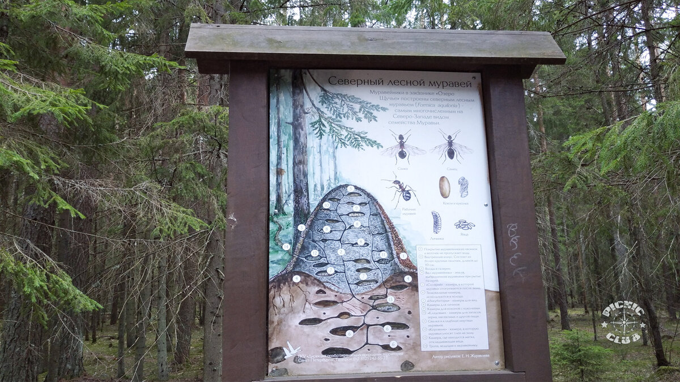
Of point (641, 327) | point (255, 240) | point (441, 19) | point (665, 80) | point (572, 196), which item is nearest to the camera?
point (255, 240)

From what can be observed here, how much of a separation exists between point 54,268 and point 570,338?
8.13m

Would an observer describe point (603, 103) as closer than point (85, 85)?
No

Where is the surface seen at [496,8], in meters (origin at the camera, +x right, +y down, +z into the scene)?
(2.19, -2.55, 6.41)

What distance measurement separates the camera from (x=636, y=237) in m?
7.79

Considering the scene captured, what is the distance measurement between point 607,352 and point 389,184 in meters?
9.71

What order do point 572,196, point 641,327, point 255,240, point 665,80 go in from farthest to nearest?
point 641,327
point 572,196
point 665,80
point 255,240

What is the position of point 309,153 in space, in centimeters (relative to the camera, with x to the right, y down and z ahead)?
(-15, -18, 222)

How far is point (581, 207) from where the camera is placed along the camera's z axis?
31.4 ft

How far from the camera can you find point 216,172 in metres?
7.53

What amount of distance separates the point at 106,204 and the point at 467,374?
5.51m

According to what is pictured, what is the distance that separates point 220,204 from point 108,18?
146 inches

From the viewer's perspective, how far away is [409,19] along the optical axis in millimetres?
9711

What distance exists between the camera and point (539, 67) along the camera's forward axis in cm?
1059

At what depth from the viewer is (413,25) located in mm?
9609

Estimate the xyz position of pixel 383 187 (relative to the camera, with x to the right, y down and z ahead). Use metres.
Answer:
(0.21, -0.02, 2.21)

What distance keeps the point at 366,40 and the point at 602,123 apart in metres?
9.59

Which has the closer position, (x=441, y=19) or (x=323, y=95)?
(x=323, y=95)

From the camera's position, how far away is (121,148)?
7.34m

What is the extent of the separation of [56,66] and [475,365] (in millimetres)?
7123

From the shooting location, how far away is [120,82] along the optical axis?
6.46m

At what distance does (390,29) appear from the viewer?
7.65ft

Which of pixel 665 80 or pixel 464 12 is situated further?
pixel 464 12
